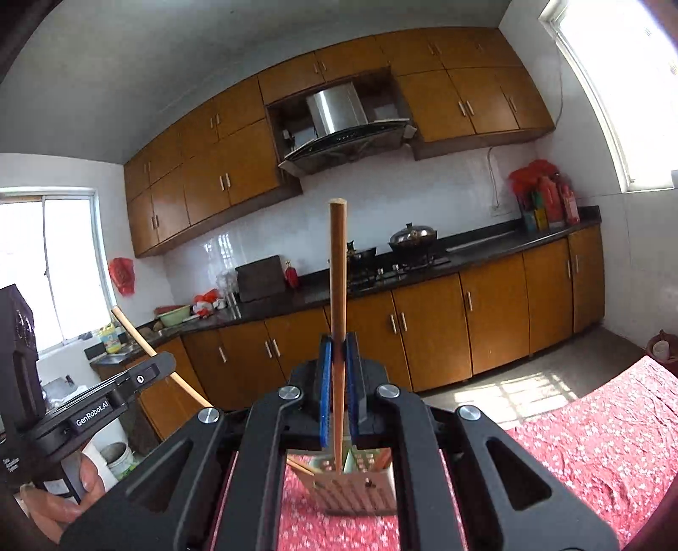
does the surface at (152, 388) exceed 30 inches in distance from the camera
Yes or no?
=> yes
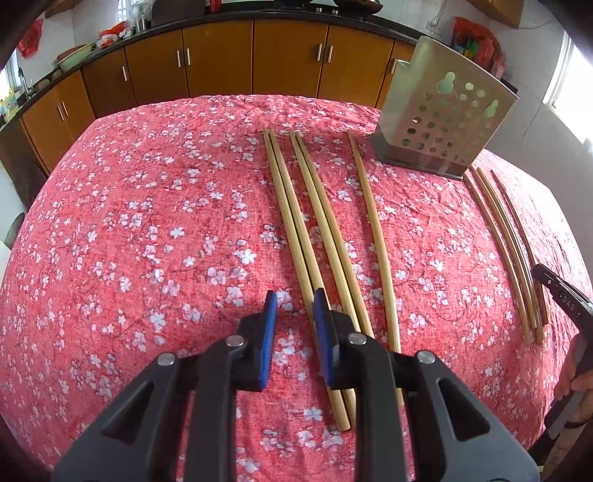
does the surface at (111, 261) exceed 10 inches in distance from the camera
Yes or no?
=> no
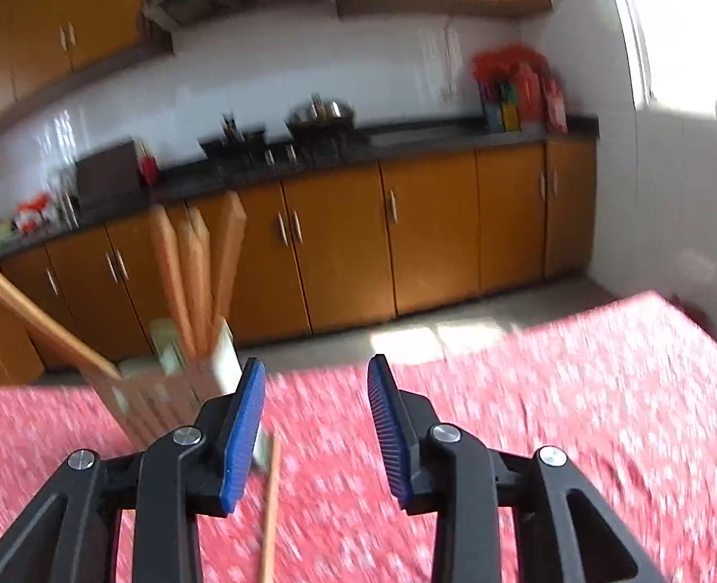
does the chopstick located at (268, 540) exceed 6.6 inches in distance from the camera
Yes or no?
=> yes
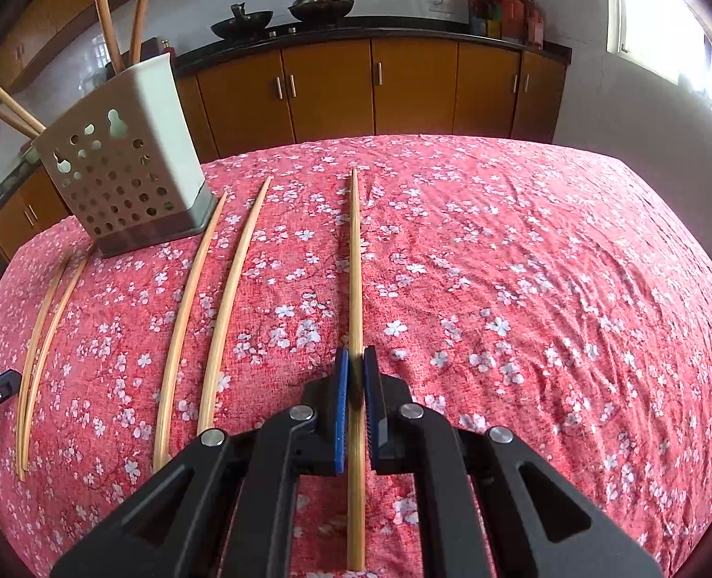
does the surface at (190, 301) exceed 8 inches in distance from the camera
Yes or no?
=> no
